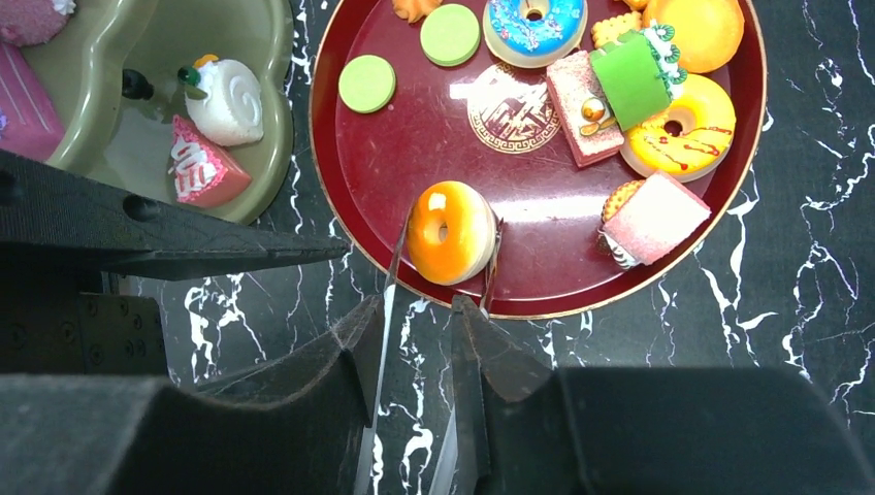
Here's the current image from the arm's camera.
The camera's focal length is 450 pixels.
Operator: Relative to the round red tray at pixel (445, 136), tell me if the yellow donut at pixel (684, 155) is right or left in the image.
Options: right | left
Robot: right
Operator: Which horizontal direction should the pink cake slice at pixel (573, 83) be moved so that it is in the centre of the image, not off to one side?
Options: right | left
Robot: left
